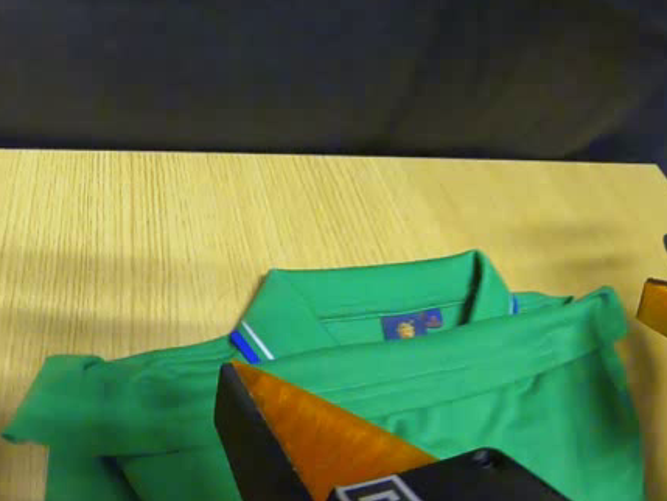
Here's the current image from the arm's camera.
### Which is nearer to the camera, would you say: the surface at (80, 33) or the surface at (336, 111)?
surface at (80, 33)

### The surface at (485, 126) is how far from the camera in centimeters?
36.0

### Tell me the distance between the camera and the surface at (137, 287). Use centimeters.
21.9

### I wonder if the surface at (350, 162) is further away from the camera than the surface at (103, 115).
Yes

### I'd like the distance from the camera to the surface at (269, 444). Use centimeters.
11.3

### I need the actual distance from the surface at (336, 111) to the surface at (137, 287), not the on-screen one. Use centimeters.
17.2

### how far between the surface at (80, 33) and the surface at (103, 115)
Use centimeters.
6.2

